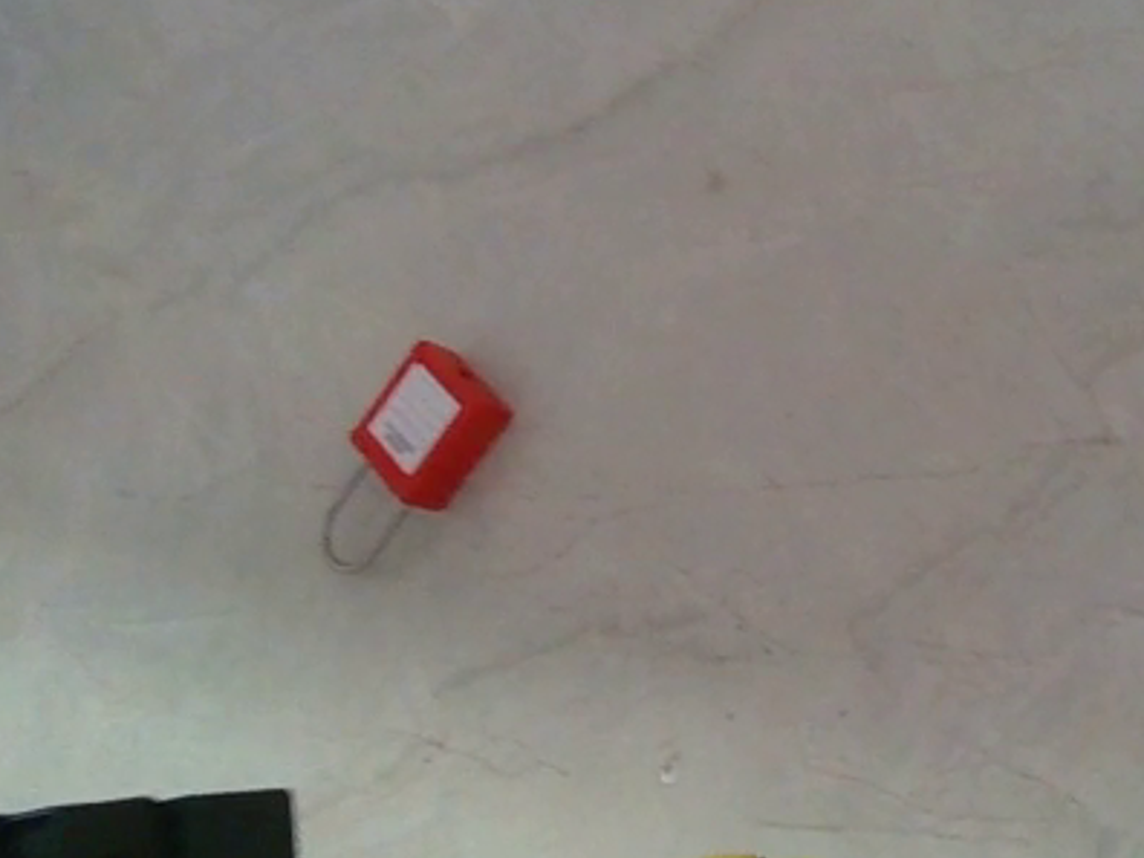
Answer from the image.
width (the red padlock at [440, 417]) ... 43 mm.
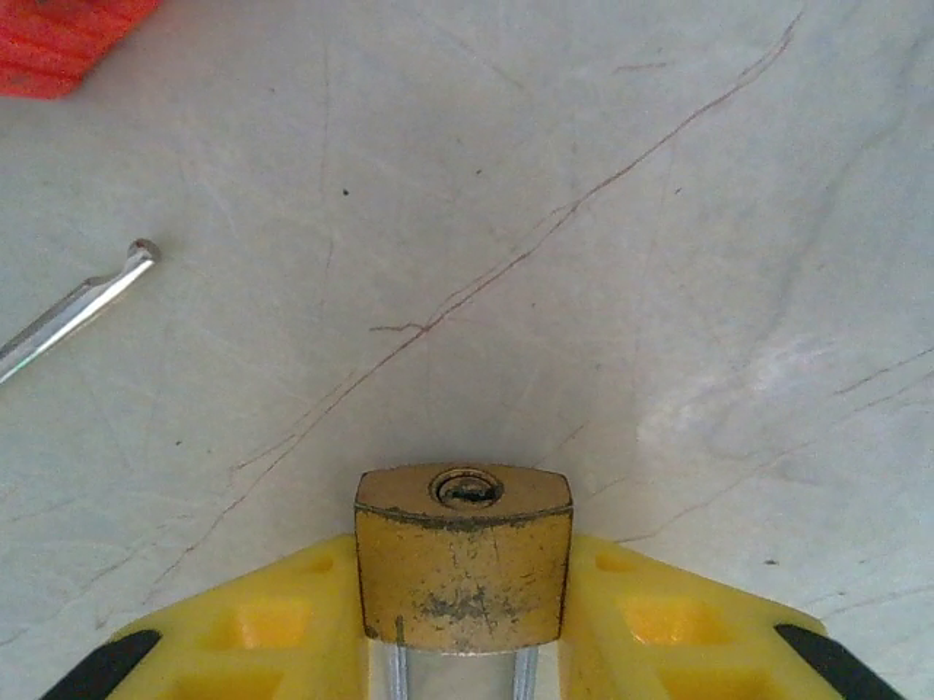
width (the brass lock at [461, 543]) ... 29 mm.
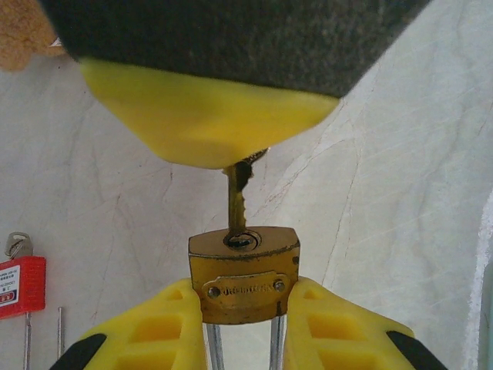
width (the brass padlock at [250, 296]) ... 29 mm.
